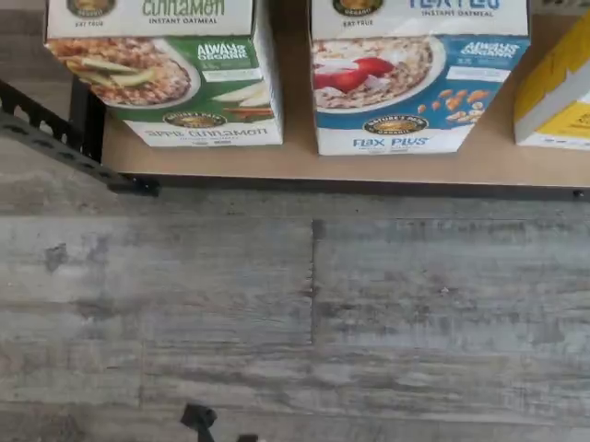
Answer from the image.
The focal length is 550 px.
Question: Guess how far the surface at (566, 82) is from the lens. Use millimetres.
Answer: around 404 millimetres

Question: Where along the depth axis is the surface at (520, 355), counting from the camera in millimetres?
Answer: around 567 millimetres

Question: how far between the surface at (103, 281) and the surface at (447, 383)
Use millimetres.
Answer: around 378 millimetres

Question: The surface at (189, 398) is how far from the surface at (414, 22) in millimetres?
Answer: around 437 millimetres

